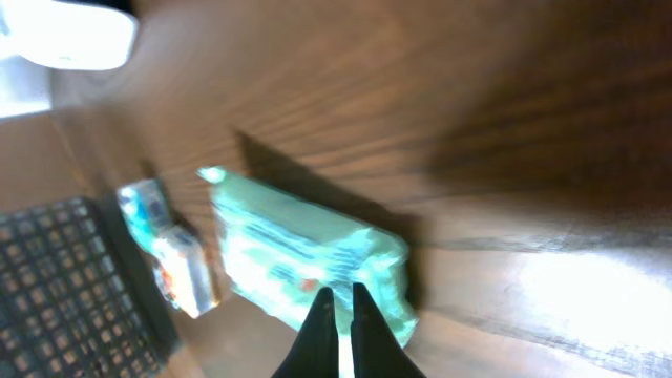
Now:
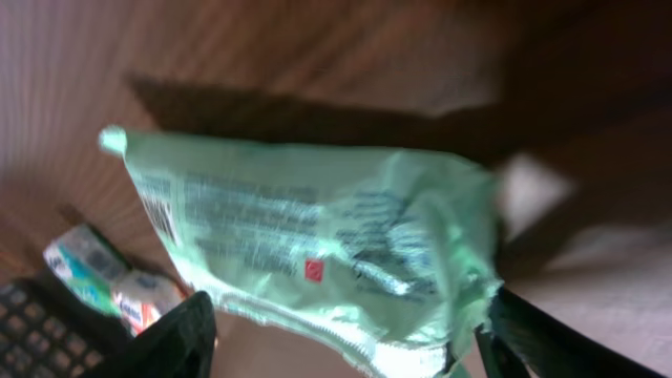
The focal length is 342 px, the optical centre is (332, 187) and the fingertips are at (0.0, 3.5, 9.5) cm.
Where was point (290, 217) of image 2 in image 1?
[300, 251]
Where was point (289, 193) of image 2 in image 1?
[303, 236]
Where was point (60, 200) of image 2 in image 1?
[145, 155]
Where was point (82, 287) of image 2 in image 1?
[139, 224]
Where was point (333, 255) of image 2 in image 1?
[319, 279]
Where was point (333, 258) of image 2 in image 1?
[318, 281]
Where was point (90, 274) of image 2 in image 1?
[147, 217]
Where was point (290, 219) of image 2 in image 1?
[299, 253]
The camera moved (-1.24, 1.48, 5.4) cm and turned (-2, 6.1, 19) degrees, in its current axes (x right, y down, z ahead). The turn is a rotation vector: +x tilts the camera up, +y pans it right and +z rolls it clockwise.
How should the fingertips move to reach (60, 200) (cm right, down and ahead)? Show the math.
Match in image 1: (145, 155)
Lens distortion: small
Corrected for the turn = (145, 155) rotated by (2, -6.1, -19) degrees = (93, 214)
Shift in x = 93 − 60 = 33 px
Pixels from centre = 93 − 332 = -239 px
Depth = (focal length × move right − pixels from centre × move ahead) / shift = (342 × (-1.24) − (-239) × 5.4) / 33 = (-424.08 − (-1290.6)) / 33 = 866.52 / 33 = 26.3 cm
Right of the camera ≈ -21.3 cm
Down from the camera ≈ 1.0 cm
Offset = (right, down, depth) − fingertips = (-21.3, 1.0, 26.3) − (0.0, 3.5, 9.5) = (-21.3, -2.5, 16.8) cm
Between the fingers? no
